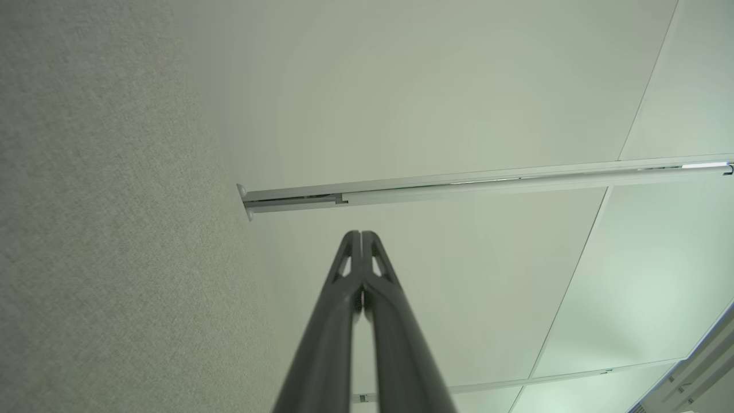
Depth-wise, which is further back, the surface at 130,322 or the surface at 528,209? The surface at 528,209
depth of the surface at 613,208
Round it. 83 cm
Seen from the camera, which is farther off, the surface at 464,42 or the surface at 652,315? The surface at 652,315
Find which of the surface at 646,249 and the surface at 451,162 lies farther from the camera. The surface at 646,249
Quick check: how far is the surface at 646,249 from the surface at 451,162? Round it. 80 cm
